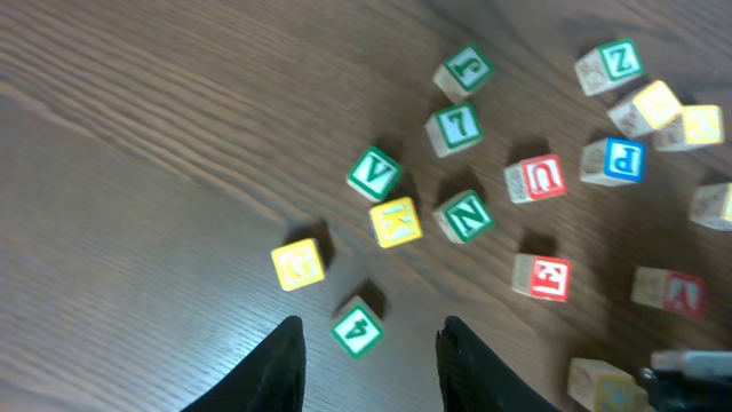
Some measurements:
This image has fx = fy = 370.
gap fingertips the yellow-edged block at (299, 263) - 17 centimeters.
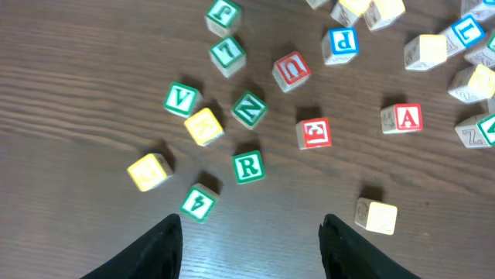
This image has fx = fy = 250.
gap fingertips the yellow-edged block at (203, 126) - 18 centimeters.
